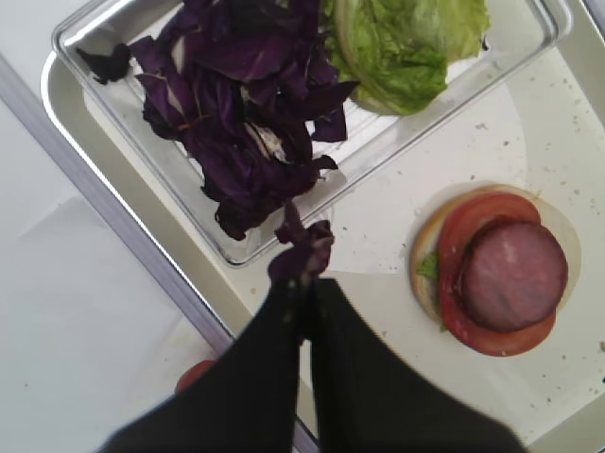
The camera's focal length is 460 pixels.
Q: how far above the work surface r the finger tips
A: I'd estimate 14.8 cm.
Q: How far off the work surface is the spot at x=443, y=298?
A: It's 2.6 cm up.
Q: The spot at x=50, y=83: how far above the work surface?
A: It's 2.2 cm up.
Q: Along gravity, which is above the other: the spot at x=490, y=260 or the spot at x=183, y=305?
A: It's the spot at x=490, y=260.
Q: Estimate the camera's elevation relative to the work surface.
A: The camera is at 26.3 cm.
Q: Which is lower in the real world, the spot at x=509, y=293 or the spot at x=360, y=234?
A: The spot at x=360, y=234 is lower.
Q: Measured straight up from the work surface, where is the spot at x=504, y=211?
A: It's 2.1 cm up.
